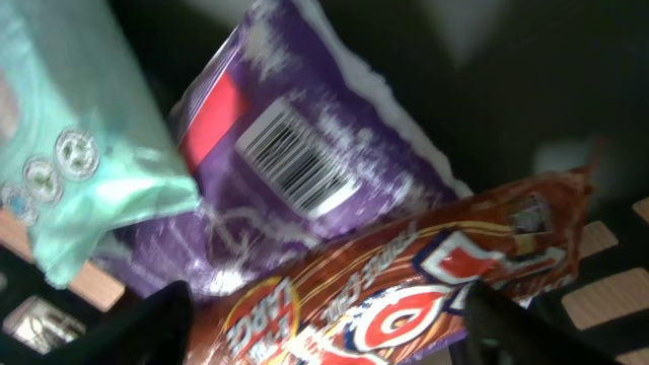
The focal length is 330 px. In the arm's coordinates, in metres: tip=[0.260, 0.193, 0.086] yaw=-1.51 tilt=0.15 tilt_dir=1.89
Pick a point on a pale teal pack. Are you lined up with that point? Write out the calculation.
Pale teal pack: at (70, 132)
Where the gripper would land: (325, 287)
Gap right in the picture ≈ -0.080 m
Gap up in the picture ≈ 0.042 m
Picture right, in the arm's axes = (cos(yaw), sin(yaw)) = (cos(-1.51), sin(-1.51)) = (0.061, -0.998)
Picture up, in the arm's axes = (-sin(yaw), cos(yaw)) = (0.998, 0.061)
Move = gap right × picture right + gap up × picture up = -0.080 × (0.061, -0.998) + 0.042 × (0.998, 0.061) = (0.037, 0.082) m
New position = tip + move = (0.260, 0.193) + (0.037, 0.082) = (0.297, 0.275) m
Length of the move = √(0.037² + 0.082²) = 0.090 m
Lined up (within 0.02 m)? 0.090 ≥ 0.02, so no
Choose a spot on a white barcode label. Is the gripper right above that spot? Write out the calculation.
White barcode label: at (294, 161)
Where the gripper would land: (325, 287)
Gap right in the picture ≈ -0.012 m
Gap up in the picture ≈ 0.034 m
Picture right, in the arm's axes = (cos(yaw), sin(yaw)) = (cos(-1.51), sin(-1.51)) = (0.061, -0.998)
Picture up, in the arm's axes = (-sin(yaw), cos(yaw)) = (0.998, 0.061)
Move = gap right × picture right + gap up × picture up = -0.012 × (0.061, -0.998) + 0.034 × (0.998, 0.061) = (0.033, 0.014) m
New position = tip + move = (0.260, 0.193) + (0.033, 0.014) = (0.293, 0.207) m
Length of the move = √(0.033² + 0.014²) = 0.036 m
Lined up (within 0.02 m)? 0.036 ≥ 0.02, so no
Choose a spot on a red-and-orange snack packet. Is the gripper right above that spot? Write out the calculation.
Red-and-orange snack packet: at (407, 289)
Where the gripper would land: (325, 287)
Gap right in the picture ≈ 0.024 m
Gap up in the picture ≈ 0.002 m
Picture right, in the arm's axes = (cos(yaw), sin(yaw)) = (cos(-1.51), sin(-1.51)) = (0.061, -0.998)
Picture up, in the arm's axes = (-sin(yaw), cos(yaw)) = (0.998, 0.061)
Move = gap right × picture right + gap up × picture up = 0.024 × (0.061, -0.998) + 0.002 × (0.998, 0.061) = (0.003, -0.024) m
New position = tip + move = (0.260, 0.193) + (0.003, -0.024) = (0.263, 0.169) m
Length of the move = √(0.003² + (-0.024)²) = 0.024 m
Lined up (within 0.02 m)? 0.024 ≥ 0.02, so no
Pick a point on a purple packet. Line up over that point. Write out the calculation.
Purple packet: at (335, 132)
Where the gripper would land: (325, 287)
Gap right in the picture ≈ 0.000 m
Gap up in the picture ≈ 0.043 m
Picture right, in the arm's axes = (cos(yaw), sin(yaw)) = (cos(-1.51), sin(-1.51)) = (0.061, -0.998)
Picture up, in the arm's axes = (-sin(yaw), cos(yaw)) = (0.998, 0.061)
Move = gap right × picture right + gap up × picture up = 0.000 × (0.061, -0.998) + 0.043 × (0.998, 0.061) = (0.043, 0.003) m
New position = tip + move = (0.260, 0.193) + (0.043, 0.003) = (0.303, 0.196) m
Length of the move = √(0.043² + 0.003²) = 0.043 m
Lined up to begin with (within 0.02 m)? 0.043 ≥ 0.02, so no
